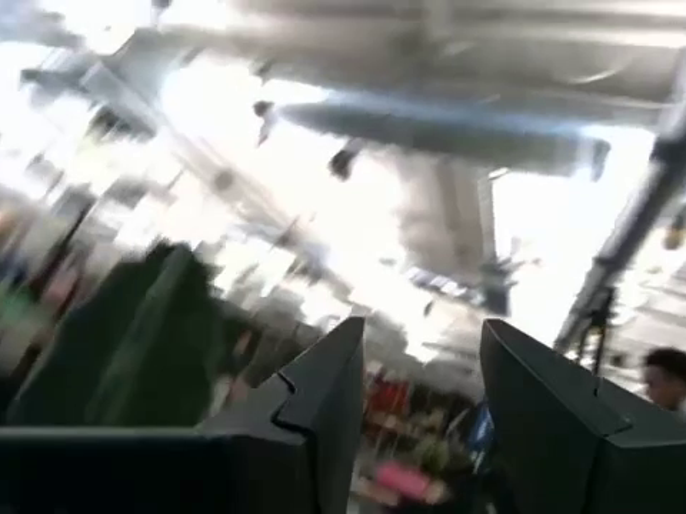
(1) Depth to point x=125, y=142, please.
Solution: 283 centimetres
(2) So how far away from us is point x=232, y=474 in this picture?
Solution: 4 centimetres
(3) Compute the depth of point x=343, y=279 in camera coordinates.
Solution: 354 centimetres
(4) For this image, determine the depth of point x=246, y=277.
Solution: 375 centimetres
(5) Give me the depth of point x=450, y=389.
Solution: 375 centimetres
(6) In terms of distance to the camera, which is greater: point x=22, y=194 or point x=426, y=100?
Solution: point x=22, y=194
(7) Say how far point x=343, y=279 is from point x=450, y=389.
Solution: 130 centimetres
